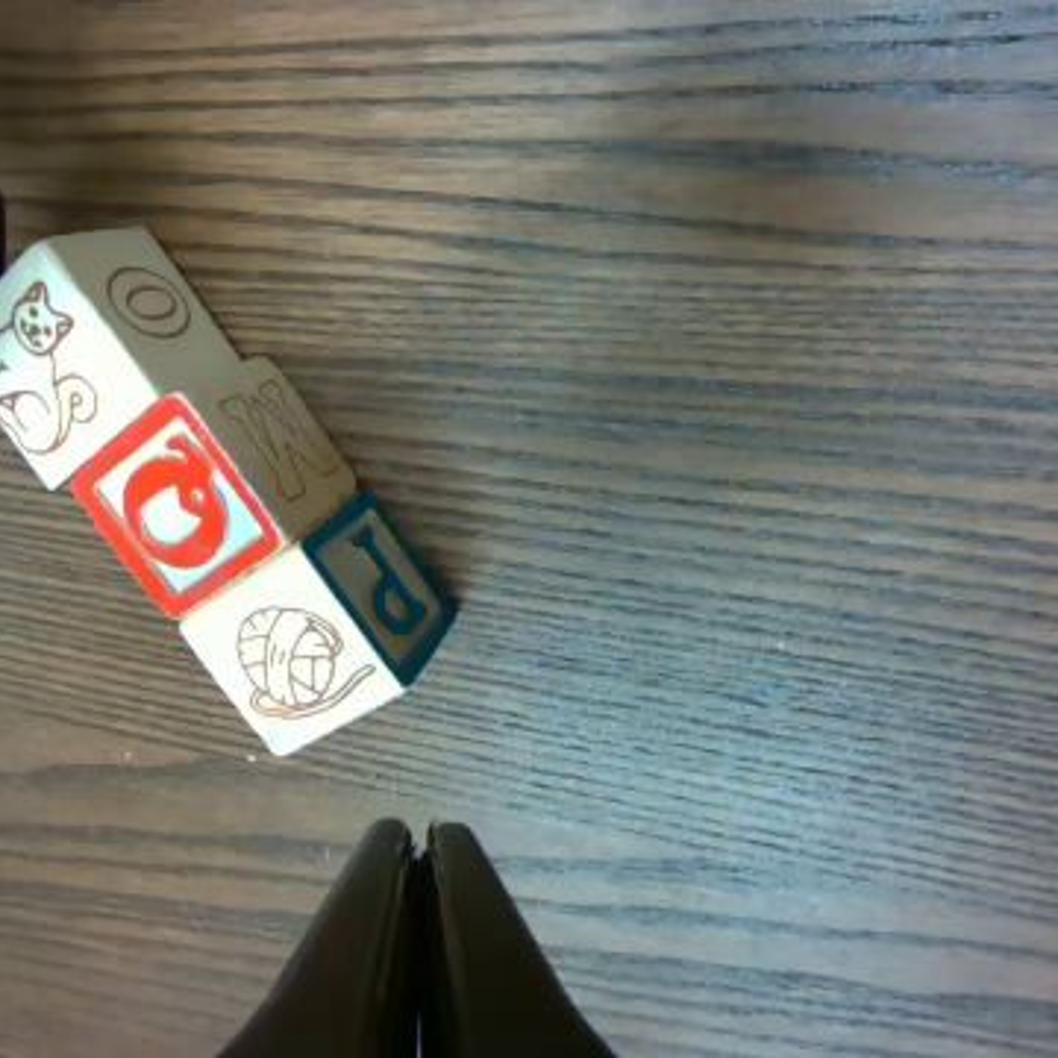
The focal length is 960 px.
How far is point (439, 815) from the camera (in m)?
0.196
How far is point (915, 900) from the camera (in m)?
0.168
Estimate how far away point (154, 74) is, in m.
0.160
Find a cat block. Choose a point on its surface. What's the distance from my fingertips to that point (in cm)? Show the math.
Where the fingertips would meet: at (412, 874), depth ≈ 9.5 cm
Cat block: at (86, 336), depth ≈ 14.6 cm
Forward = object depth − fingertip depth = 14.6 − 9.5 = 5.1 cm
Right of the fingertips ≈ -5.0 cm
Down from the fingertips ≈ -6.4 cm
Total distance = √(forward² + right² + down²) = √(5.1² + (-5.0)² + (-6.4)²) = 9.6 cm
